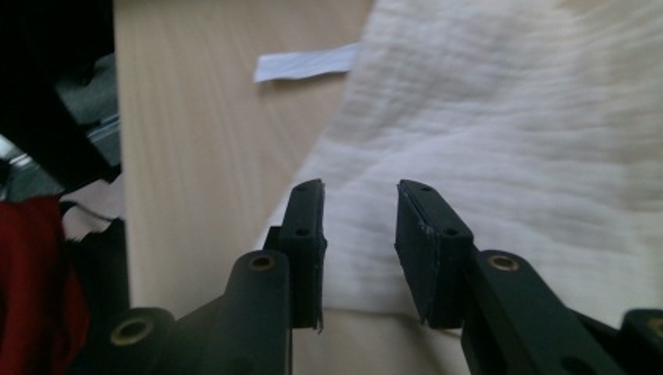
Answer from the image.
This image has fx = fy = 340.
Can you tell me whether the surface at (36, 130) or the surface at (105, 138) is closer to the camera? Depth-wise, of the surface at (36, 130) and the surface at (105, 138), the nearer is the surface at (36, 130).
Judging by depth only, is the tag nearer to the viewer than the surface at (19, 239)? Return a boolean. True
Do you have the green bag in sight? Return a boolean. False
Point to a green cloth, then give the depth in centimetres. I don't see a green cloth.
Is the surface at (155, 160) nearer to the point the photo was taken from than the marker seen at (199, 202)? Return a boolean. I don't see any marker in this image.
